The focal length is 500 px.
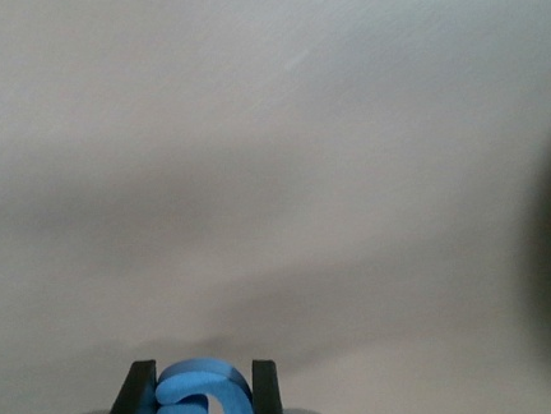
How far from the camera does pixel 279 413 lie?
0.411 ft

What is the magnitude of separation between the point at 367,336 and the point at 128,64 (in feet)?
0.45

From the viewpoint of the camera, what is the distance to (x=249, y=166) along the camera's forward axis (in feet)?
0.59

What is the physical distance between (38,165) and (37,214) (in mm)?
18

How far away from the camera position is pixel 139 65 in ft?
0.55

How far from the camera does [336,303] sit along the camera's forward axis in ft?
0.65

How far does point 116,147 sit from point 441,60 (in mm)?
120

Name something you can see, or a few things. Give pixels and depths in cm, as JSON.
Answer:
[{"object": "blue letter", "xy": [203, 410], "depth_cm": 14.3}]

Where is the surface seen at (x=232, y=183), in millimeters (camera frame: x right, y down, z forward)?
(-16, -9, 181)

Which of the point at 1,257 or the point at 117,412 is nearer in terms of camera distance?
the point at 117,412

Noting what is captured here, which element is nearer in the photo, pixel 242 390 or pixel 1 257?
pixel 242 390

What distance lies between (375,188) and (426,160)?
21 millimetres

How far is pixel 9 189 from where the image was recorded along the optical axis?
17.1cm

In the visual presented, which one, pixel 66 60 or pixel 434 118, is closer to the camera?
pixel 66 60

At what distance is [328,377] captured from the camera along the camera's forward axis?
204 millimetres

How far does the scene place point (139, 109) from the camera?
0.17 m

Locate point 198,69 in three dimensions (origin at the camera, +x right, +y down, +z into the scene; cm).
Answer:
(-2.7, -4.8, 17.1)

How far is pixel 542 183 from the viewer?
195mm
